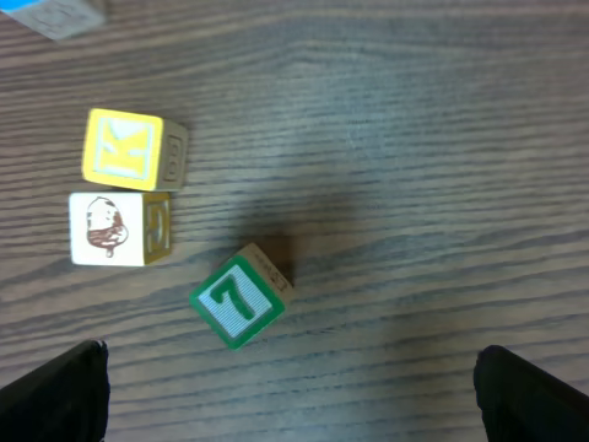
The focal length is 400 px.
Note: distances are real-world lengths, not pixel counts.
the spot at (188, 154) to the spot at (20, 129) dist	8.4 cm
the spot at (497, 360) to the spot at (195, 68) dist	16.6 cm
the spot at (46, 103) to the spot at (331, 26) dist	13.9 cm
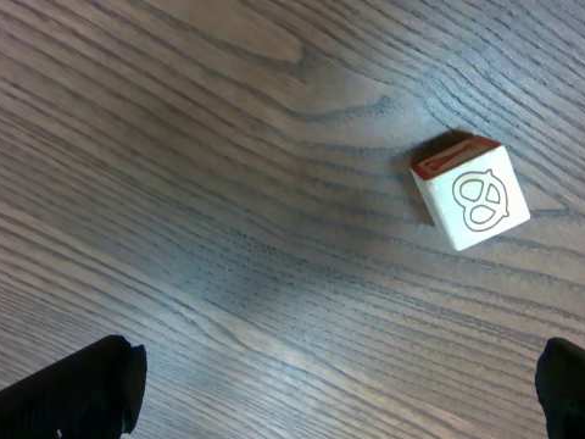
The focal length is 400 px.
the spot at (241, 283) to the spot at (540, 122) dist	14.7 cm
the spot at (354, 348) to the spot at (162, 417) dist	11.1 cm
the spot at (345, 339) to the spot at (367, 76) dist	12.2 cm
